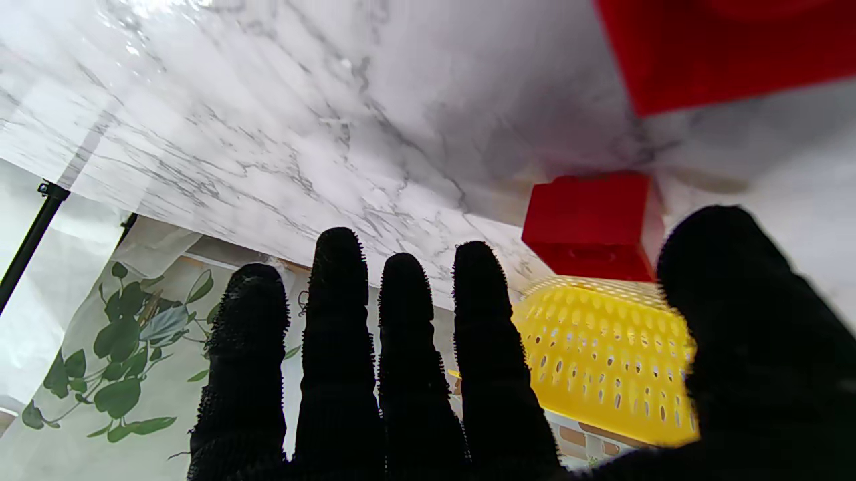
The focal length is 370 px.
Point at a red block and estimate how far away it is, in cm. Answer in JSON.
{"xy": [592, 226], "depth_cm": 9.8}
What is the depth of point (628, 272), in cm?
10.5
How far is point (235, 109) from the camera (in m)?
0.14
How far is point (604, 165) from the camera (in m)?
0.10
